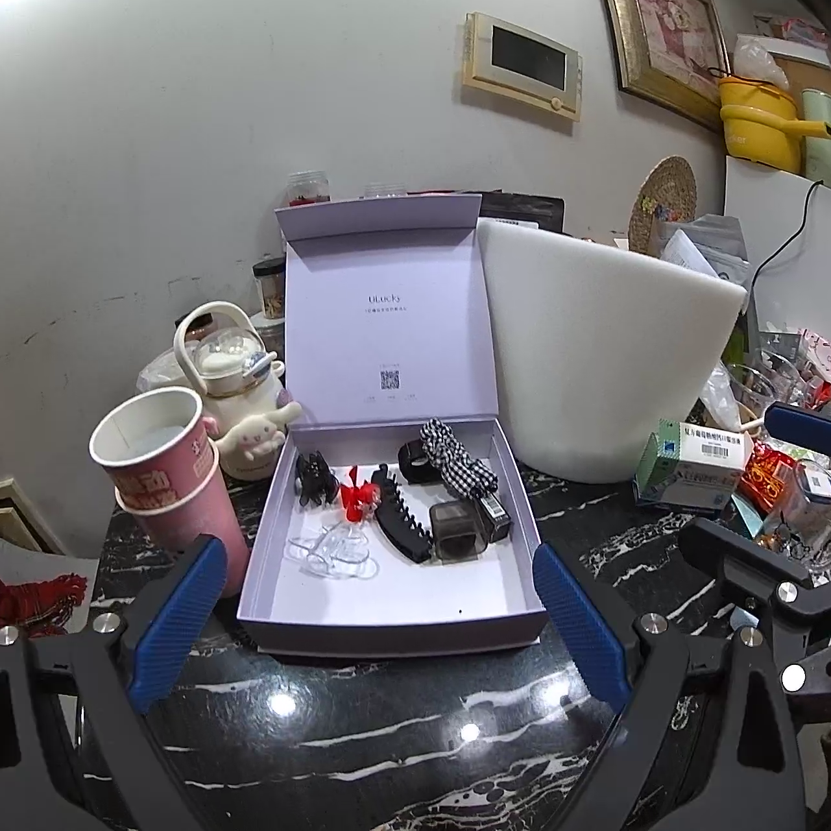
1. If a push sent the checked scrunchie at (455, 465) sliding toward the small black clip at (316, 481), which direction would it head from the camera's viewpoint, right or left?
left
2. Which image half, right or left, should the arm drop a lid in so it shares a side with the white kettle-shaped bottle at (236, 377)?
left
3. After rotating the image a quarter turn to the right, would the smoky square clip at (458, 530) sit above or below the white kettle-shaped bottle at (236, 377)?
below
4. When the white foam slab at (598, 351) and the small black clip at (316, 481) are slid together sideways, which edge of the small black clip at (316, 481) makes contact, right or left?
right
